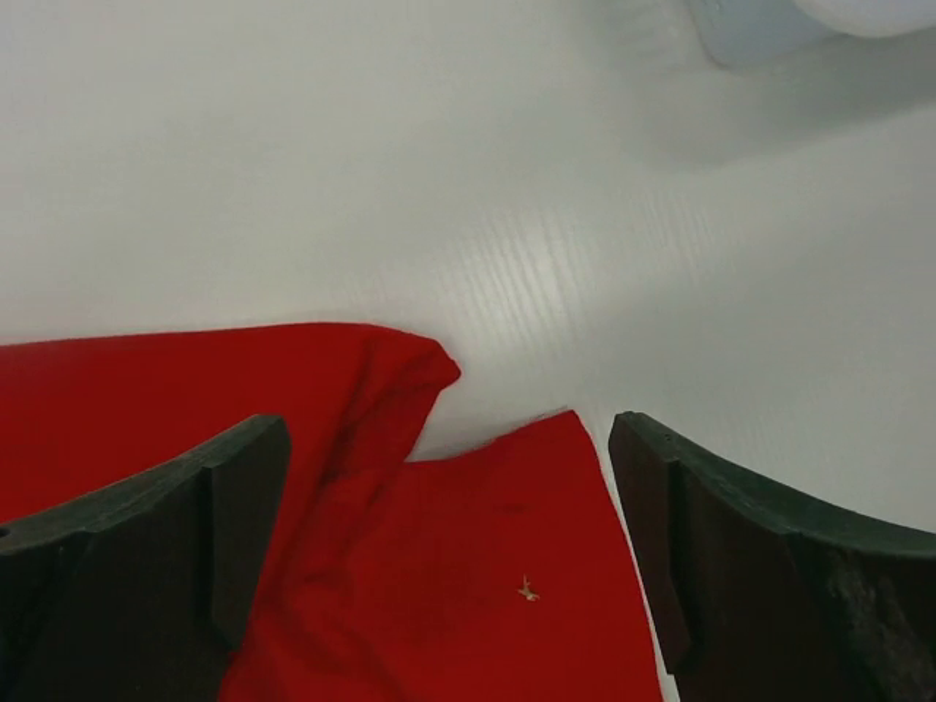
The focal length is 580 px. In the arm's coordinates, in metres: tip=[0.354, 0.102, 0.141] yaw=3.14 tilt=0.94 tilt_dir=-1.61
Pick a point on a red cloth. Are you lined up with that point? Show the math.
Red cloth: pixel (388, 603)
Going straight down, the gripper lands at: (447, 413)
Gap right in the image ≈ -0.028 m
Gap up in the image ≈ -0.085 m
Image right, in the arm's axes = (cos(yaw), sin(yaw)) = (cos(3.14), sin(3.14)) = (-1.000, 0.002)
Image up, in the arm's axes = (-sin(yaw), cos(yaw)) = (-0.002, -1.000)
Move = gap right * image right + gap up * image up = -0.028 * (-1.000, 0.002) + (-0.085) * (-0.002, -1.000) = (0.028, 0.085) m
New position = tip + move = (0.354, 0.102) + (0.028, 0.085) = (0.382, 0.187) m
Length of the move = sqrt(0.028^2 + 0.085^2) = 0.089 m
Lined up (within 0.02 m)? 0.089 >= 0.02, so no
